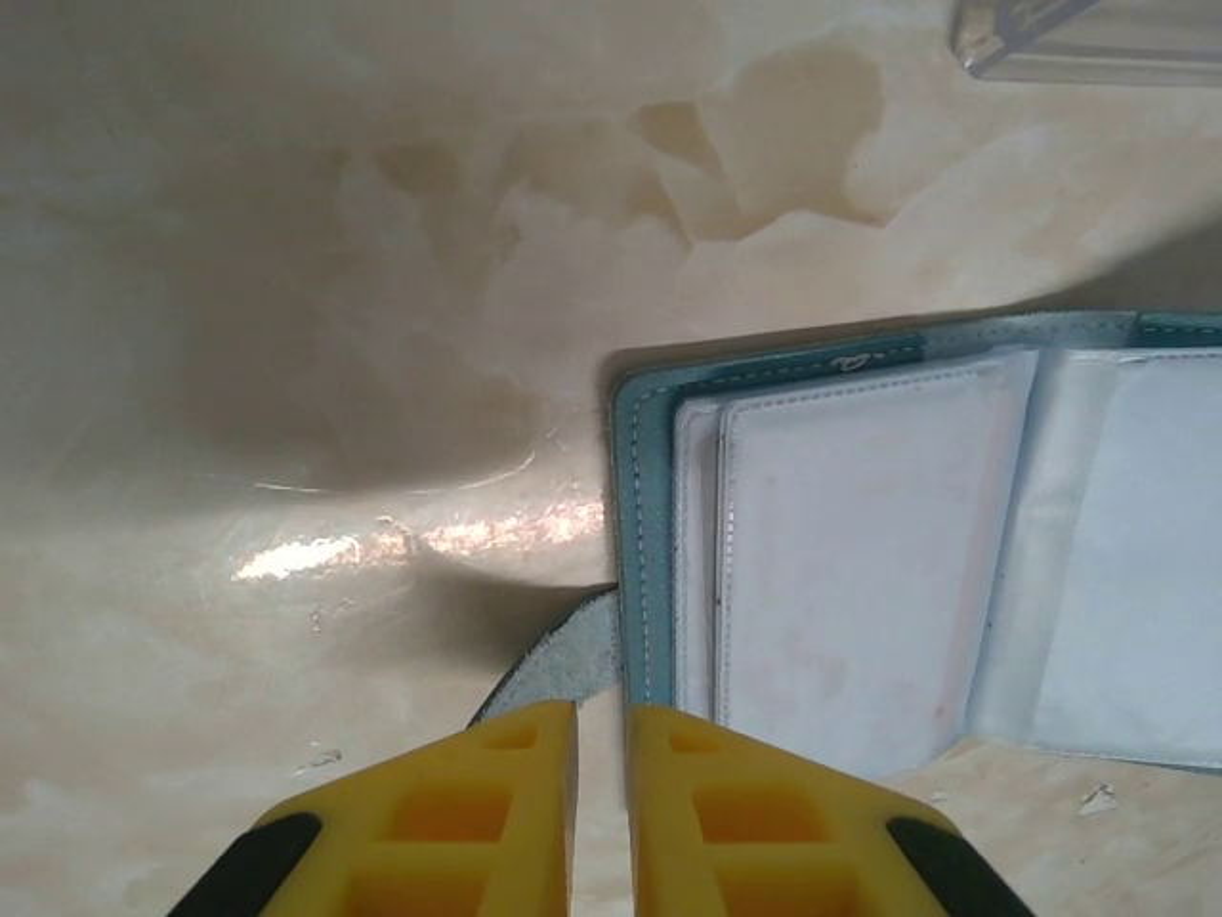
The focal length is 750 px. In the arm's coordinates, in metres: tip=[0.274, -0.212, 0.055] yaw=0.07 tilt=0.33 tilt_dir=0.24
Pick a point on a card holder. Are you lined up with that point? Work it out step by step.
Card holder: pixel (644, 488)
Spot straight below the gripper: (527, 570)
Error right in the picture ≈ 0.019 m
Error up in the picture ≈ 0.016 m
Picture right, in the arm's axes = (cos(yaw), sin(yaw)) = (cos(0.07), sin(0.07)) = (0.998, 0.070)
Picture up, in the arm's axes = (-sin(yaw), cos(yaw)) = (-0.070, 0.998)
Move = error right × picture right + error up × picture up = 0.019 × (0.998, 0.070) + 0.016 × (-0.070, 0.998) = (0.018, 0.017) m
Goal = tip + move = (0.274, -0.212) + (0.018, 0.017) = (0.292, -0.195) m
Length of the move = √(0.018² + 0.017²) = 0.025 m
Lined up (within 0.02 m)? 0.025 ≥ 0.02, so no
